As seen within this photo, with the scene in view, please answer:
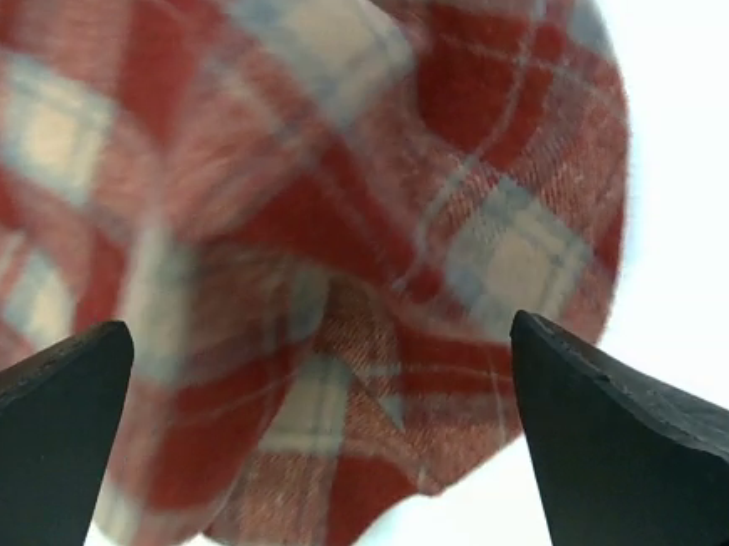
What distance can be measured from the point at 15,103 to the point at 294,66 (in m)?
0.118

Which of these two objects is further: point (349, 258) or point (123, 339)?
point (349, 258)

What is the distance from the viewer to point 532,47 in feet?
0.703

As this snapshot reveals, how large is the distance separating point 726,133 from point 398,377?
0.459 feet

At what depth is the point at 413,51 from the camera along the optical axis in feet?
0.686

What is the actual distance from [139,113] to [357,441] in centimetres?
14.7

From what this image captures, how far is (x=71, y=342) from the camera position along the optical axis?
0.408 feet

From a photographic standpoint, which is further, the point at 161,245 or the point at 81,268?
the point at 81,268

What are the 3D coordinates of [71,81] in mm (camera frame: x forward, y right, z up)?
(215, -98, 64)

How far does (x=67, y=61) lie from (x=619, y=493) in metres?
0.206

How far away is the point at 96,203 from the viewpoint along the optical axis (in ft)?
0.740

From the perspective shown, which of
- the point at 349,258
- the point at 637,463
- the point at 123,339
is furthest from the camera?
the point at 349,258

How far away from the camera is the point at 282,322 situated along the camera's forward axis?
21.9 cm

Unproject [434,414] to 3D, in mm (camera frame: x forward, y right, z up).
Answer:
(253, 26, -53)

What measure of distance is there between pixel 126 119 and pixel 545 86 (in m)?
0.137

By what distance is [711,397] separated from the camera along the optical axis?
9.42 inches

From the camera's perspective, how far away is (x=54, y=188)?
231 mm

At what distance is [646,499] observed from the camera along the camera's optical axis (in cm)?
8.6

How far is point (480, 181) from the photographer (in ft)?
0.743

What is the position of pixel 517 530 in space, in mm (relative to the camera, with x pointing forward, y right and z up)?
(273, 61, -104)

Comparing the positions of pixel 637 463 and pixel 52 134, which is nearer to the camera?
pixel 637 463

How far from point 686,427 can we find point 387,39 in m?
0.143

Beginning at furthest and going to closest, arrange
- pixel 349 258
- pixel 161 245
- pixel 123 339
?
pixel 349 258
pixel 161 245
pixel 123 339
